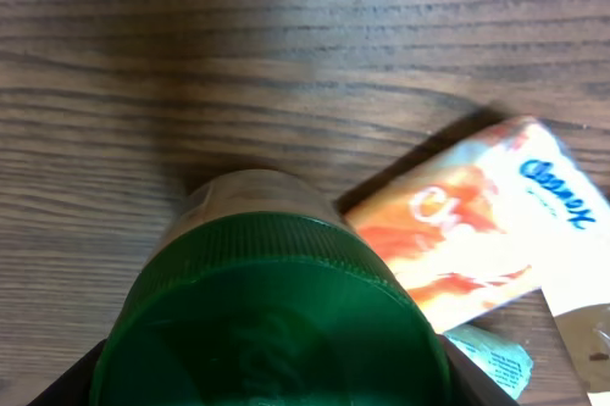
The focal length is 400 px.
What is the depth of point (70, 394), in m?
0.067
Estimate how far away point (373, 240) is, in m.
0.143
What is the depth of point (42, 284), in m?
0.179
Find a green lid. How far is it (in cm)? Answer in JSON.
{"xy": [273, 341], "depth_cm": 7.4}
